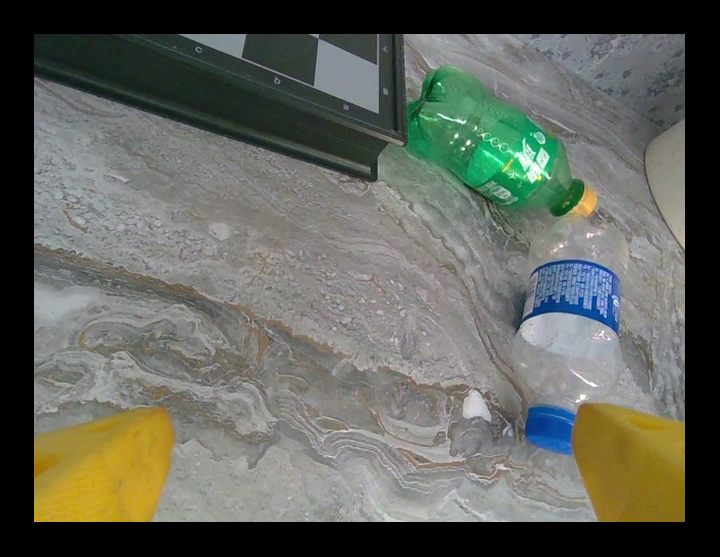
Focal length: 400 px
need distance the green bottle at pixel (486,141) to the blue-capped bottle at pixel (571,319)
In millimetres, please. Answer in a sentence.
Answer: Measured in 3D, the distance from the green bottle at pixel (486,141) to the blue-capped bottle at pixel (571,319) is 124 millimetres.
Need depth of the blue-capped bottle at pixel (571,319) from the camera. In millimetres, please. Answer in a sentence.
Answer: Seen from the camera, the blue-capped bottle at pixel (571,319) lies at a depth of 233 millimetres.
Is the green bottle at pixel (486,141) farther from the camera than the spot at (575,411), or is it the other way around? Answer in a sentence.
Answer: Ranking the green bottle at pixel (486,141) and the spot at (575,411) by depth, the farther comes out as the green bottle at pixel (486,141).
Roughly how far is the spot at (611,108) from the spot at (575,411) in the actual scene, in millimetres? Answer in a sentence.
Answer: Between the spot at (611,108) and the spot at (575,411), the distance is 440 millimetres.
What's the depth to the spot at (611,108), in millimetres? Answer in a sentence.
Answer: The camera is separated from the spot at (611,108) by 494 millimetres.
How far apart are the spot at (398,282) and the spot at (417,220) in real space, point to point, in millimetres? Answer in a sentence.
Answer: distance from the spot at (398,282) to the spot at (417,220) is roughly 52 millimetres
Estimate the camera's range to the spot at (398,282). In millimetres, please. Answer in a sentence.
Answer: The camera's distance to the spot at (398,282) comes out to 248 millimetres.
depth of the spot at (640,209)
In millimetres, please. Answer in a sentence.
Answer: From the lens, the spot at (640,209) is about 431 millimetres away.
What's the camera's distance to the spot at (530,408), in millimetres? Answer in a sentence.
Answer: The spot at (530,408) lies at roughly 234 millimetres from the camera.
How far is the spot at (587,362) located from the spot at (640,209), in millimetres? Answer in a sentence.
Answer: distance from the spot at (587,362) to the spot at (640,209) is roughly 299 millimetres
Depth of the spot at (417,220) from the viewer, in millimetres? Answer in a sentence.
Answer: The spot at (417,220) appears at a camera distance of 274 millimetres.
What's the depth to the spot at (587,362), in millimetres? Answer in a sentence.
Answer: The distance from the camera to the spot at (587,362) is 223 millimetres.
